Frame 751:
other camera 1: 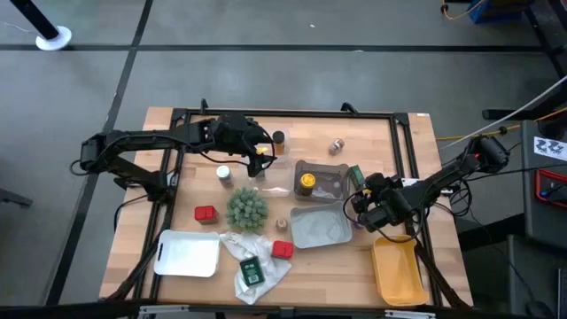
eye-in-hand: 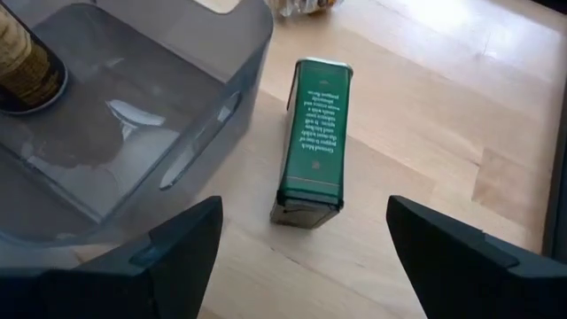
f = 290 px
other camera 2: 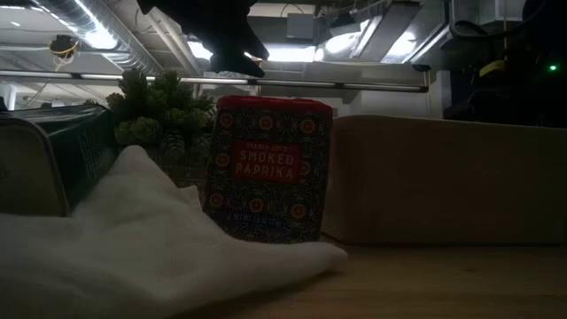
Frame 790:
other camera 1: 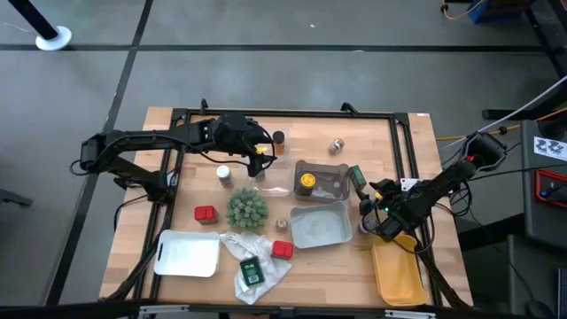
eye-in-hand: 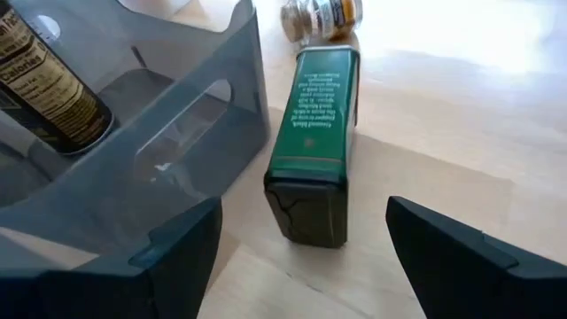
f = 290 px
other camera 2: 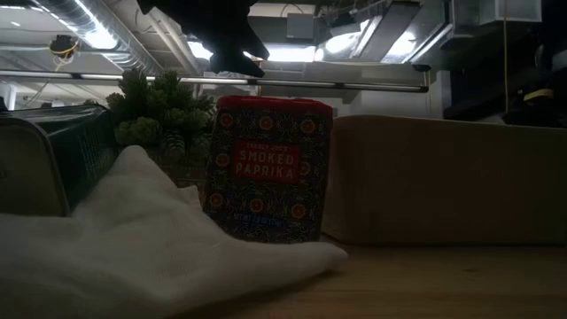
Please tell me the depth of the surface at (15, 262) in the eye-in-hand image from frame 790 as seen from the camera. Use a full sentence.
The estimated depth of the surface at (15, 262) in the eye-in-hand image from frame 790 from the camera is 16.9 cm.

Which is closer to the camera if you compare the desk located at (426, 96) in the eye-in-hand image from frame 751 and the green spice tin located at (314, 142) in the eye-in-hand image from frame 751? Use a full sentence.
Of the desk located at (426, 96) in the eye-in-hand image from frame 751 and the green spice tin located at (314, 142) in the eye-in-hand image from frame 751, the lower depth value goes to the green spice tin.

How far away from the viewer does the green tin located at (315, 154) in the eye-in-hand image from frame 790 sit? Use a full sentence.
The depth of the green tin located at (315, 154) in the eye-in-hand image from frame 790 is 10.6 cm.

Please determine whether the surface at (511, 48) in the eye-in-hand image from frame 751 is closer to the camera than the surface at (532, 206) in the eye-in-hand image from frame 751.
no

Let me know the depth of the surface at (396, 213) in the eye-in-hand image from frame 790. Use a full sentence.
The distance from the camera to the surface at (396, 213) in the eye-in-hand image from frame 790 is 10.7 cm.

